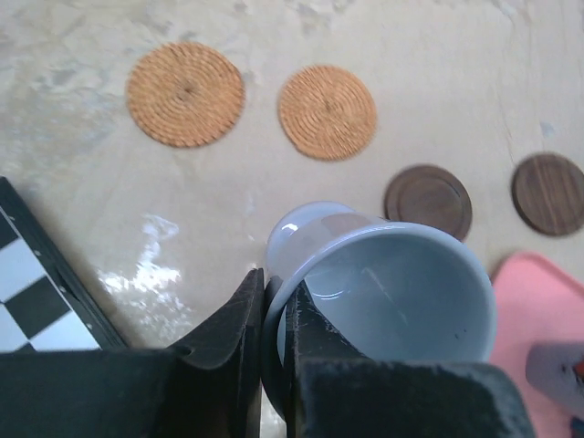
Q1. How far is pixel (370,210) from where the picture was taken (mm)?
A1. 342

Q2. Which of these two is further from the camera: pixel (559,69), pixel (244,169)?
A2. pixel (559,69)

Q3. Depth reading at pixel (189,247) (mm)?
A3. 312

Q4. Quick one: pixel (344,22) nearer the lens than pixel (30,290)? True or false?
A4. False.

